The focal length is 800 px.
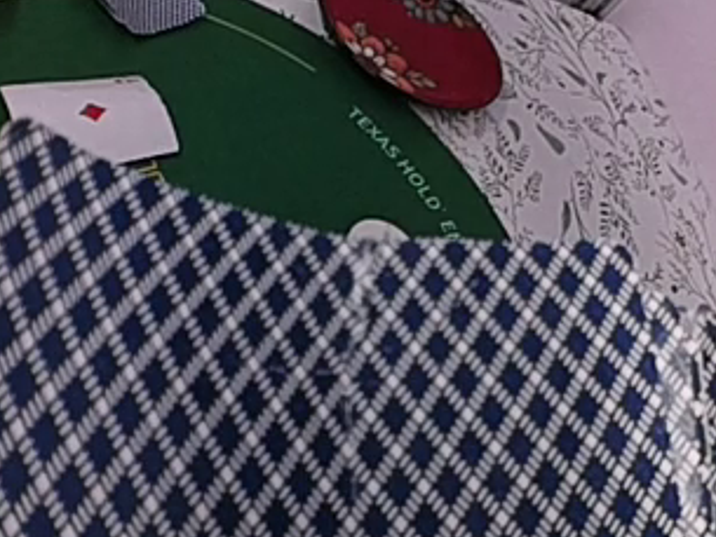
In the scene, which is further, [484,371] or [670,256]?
[670,256]

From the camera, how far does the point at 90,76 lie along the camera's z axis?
1.365ft

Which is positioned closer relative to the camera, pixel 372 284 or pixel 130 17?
pixel 372 284

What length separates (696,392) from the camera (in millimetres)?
65

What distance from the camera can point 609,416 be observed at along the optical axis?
6.4 centimetres

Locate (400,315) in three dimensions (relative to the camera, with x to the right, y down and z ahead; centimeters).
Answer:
(0.4, 0.4, 6.6)

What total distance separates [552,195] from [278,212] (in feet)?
0.767

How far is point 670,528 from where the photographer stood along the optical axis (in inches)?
2.34

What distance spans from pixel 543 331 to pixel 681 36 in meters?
0.793

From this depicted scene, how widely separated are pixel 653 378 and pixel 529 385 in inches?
0.46

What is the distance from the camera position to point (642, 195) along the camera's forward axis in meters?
0.640

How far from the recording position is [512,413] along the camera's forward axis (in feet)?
0.210

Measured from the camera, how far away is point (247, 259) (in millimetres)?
62

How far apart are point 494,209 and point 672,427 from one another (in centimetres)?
47.2

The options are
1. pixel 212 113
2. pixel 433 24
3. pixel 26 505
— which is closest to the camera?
pixel 26 505

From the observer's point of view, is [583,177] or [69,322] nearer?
[69,322]

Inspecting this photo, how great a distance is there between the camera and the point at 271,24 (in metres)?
0.517

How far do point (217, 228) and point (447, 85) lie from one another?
524 millimetres

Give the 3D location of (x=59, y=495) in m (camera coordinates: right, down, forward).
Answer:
(-0.019, 0.014, 0.047)

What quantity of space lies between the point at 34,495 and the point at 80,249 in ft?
0.057

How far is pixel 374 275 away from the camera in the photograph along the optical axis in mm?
67

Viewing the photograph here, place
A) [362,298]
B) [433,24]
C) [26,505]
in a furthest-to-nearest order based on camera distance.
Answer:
[433,24]
[362,298]
[26,505]

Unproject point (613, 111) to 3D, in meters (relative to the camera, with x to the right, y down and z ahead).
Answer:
(0.232, -0.147, 0.698)
